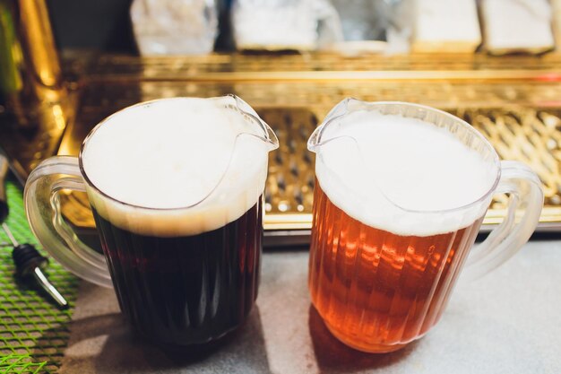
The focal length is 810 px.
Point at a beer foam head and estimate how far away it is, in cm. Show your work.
Location: (176, 165)
Opposite edges: (87, 176), (266, 154)
Size in the image = √((266 - 87)² + (176 - 154)²) = 180 px
Actual size ≈ 13.6 cm
Distance from the camera = focal length × actual size / size in the image = 810 × 13.6 / 180 = 61.2 cm
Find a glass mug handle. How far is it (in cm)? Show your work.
Location: (55, 221)
Opposite edges: (40, 163), (89, 281)
Size in the image = √((89 - 40)² + (281 - 163)²) = 128 px
Actual size ≈ 10.2 cm
Distance from the camera = focal length × actual size / size in the image = 810 × 10.2 / 128 = 64.5 cm
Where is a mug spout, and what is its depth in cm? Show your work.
Location: (255, 123)
Opposite edges: (230, 94), (276, 148)
Size in the image = √((276 - 230)² + (148 - 94)²) = 71 px
Actual size ≈ 5.5 cm
Distance from the camera = focal length × actual size / size in the image = 810 × 5.5 / 71 = 62.7 cm
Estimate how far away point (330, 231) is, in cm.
63.6
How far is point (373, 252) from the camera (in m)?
0.61
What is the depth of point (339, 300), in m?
0.66
